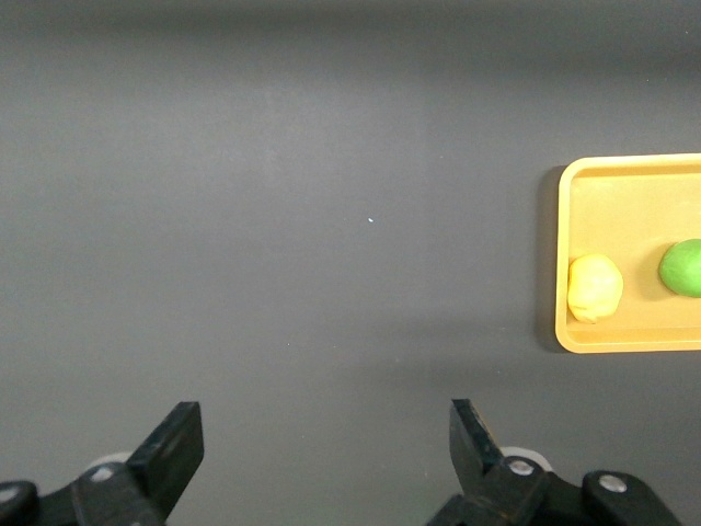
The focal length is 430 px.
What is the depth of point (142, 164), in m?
0.592
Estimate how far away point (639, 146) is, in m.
0.572
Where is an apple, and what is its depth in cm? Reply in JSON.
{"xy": [682, 267], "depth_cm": 55.2}
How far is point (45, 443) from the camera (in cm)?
65.2
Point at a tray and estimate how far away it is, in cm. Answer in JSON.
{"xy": [613, 192], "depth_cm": 57.9}
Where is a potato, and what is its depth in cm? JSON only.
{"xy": [595, 288], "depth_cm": 54.4}
